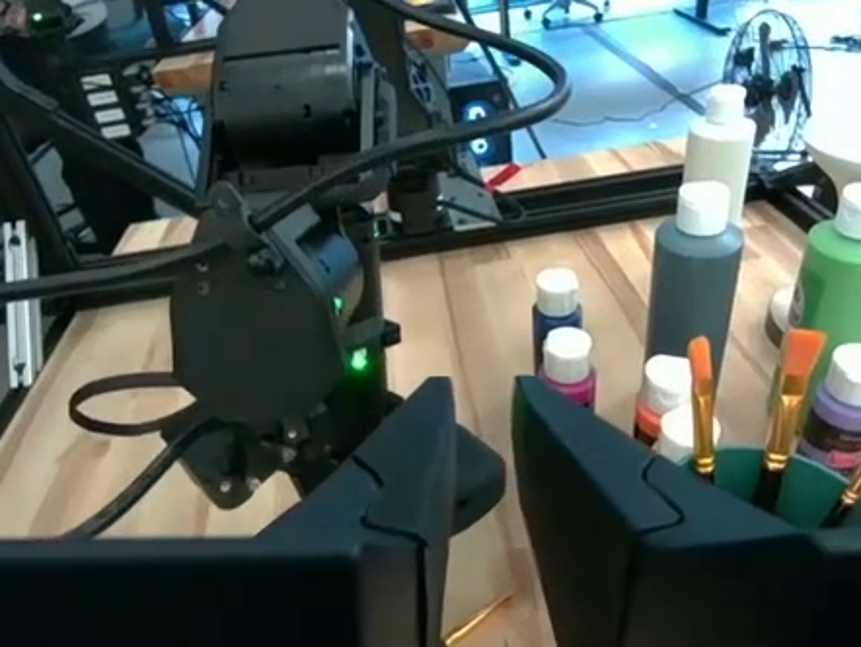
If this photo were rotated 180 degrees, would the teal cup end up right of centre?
No.
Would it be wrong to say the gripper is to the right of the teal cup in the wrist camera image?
Yes.
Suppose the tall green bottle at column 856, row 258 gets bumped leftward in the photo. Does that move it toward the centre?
Yes.
